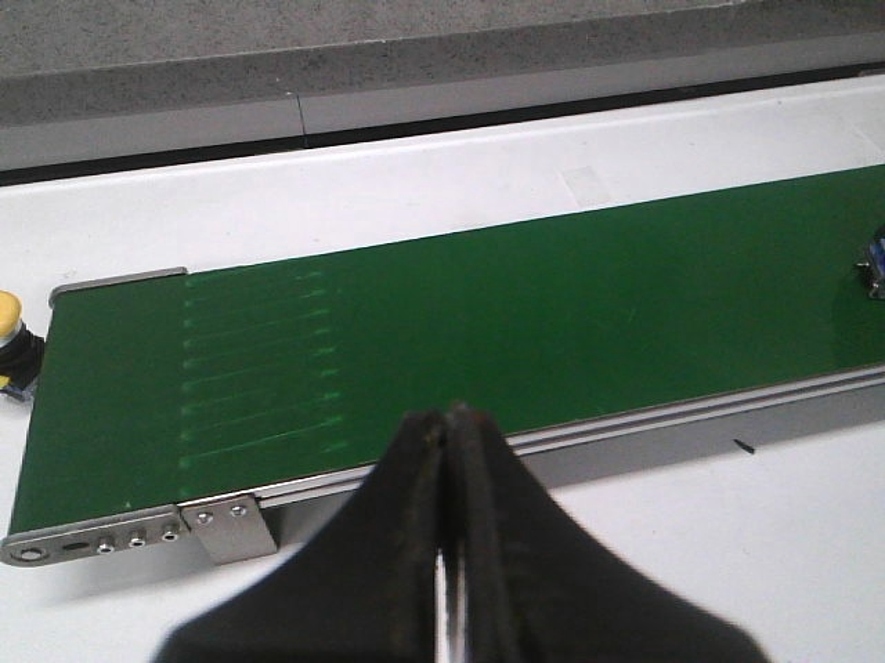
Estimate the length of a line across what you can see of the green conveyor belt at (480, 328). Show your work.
True span ≈ 47.3 cm
Edges: (34, 414), (857, 257)
Span in pixels = sqrt((857 - 34)^2 + (414 - 257)^2) = 838 px
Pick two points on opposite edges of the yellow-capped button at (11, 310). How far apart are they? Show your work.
True span ≈ 2.3 cm
Edges: (11, 294), (11, 333)
Span in pixels = 333 - 294 = 39 px
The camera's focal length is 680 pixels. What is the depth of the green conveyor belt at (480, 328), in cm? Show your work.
Depth = focal length * true span / span in pixels = 680 * 47.3 / 838 = 38.4 cm
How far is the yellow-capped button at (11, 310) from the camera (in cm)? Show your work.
Depth = focal length * true span / span in pixels = 680 * 2.3 / 39 = 40.1 cm
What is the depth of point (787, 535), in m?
0.376
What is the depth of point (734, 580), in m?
0.360
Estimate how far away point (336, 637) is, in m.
0.056
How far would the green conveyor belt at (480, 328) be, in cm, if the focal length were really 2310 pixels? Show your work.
Depth = focal length * true span / span in pixels = 2310 * 47.3 / 838 = 130.4 cm
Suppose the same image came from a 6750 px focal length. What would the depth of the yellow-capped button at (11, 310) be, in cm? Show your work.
Depth = focal length * true span / span in pixels = 6750 * 2.3 / 39 = 398.1 cm
